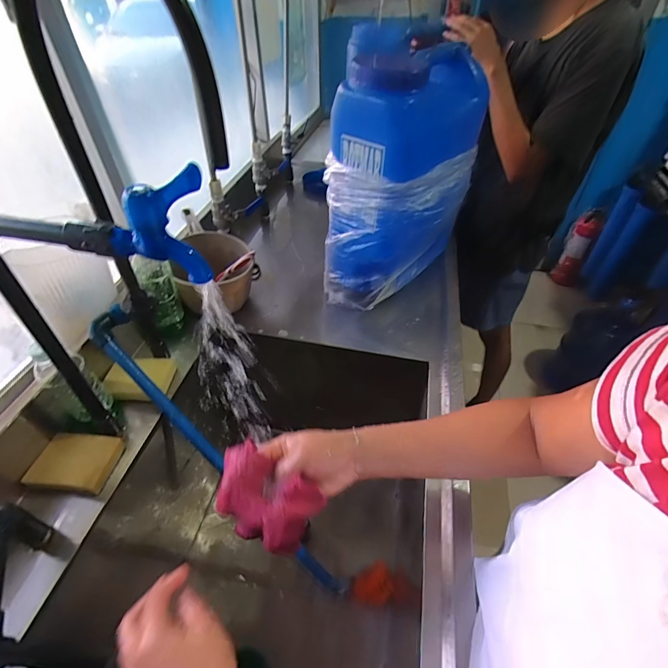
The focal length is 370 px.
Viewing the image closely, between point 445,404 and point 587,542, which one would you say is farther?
point 445,404

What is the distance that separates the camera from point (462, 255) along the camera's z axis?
3.759 feet

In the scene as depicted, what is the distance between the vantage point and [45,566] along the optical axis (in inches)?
19.08

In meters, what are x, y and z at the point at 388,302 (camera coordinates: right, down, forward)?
(0.119, -0.068, 0.814)

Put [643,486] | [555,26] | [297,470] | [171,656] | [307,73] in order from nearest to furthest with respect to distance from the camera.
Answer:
[643,486]
[171,656]
[297,470]
[555,26]
[307,73]

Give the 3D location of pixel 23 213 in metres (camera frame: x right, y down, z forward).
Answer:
(-0.519, -0.202, 0.624)

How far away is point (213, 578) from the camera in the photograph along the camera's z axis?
72.6 centimetres

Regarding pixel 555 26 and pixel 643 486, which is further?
pixel 555 26

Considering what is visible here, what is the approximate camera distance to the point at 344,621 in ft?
2.314

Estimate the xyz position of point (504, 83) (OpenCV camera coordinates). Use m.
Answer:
(0.377, -0.555, 0.827)

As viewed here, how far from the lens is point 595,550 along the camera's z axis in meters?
0.229

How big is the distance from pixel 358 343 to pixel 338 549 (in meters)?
0.430

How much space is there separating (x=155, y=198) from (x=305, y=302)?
55.1 centimetres

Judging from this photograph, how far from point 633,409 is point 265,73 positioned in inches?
53.13

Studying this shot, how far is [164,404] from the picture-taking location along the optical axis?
1.985 feet

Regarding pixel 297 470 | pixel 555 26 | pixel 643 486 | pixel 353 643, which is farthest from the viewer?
pixel 555 26

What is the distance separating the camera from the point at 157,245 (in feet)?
0.994

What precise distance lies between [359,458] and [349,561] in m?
0.480

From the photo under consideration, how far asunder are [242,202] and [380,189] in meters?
0.547

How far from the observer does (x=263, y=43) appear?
44.81 inches

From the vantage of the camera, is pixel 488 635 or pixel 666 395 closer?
pixel 666 395

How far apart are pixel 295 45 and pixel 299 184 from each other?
69.9 centimetres

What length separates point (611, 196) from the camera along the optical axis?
202.5 cm
